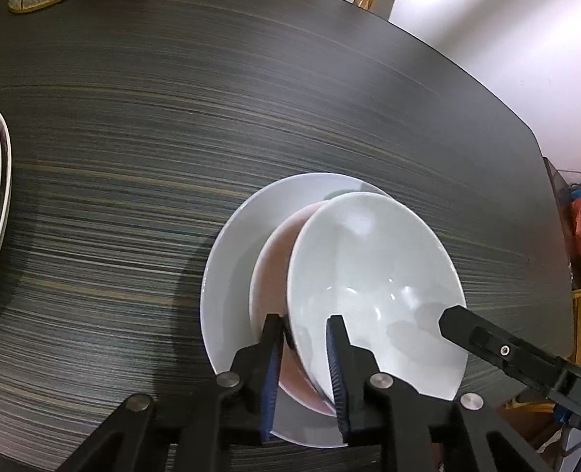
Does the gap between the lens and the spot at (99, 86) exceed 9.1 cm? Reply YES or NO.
YES
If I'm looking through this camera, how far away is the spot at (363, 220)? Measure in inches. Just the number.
6.0
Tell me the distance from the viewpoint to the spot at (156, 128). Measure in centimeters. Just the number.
19.5
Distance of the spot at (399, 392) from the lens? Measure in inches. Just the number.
2.7
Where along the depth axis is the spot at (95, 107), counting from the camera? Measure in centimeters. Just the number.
17.9
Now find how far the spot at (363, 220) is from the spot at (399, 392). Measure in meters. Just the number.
0.099
